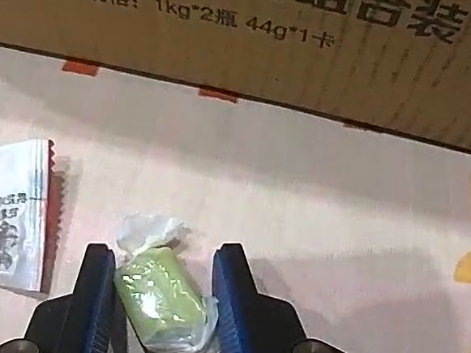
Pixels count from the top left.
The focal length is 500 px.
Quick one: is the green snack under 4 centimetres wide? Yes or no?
Yes
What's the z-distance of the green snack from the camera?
It's roughly 11.4 centimetres from the lens.
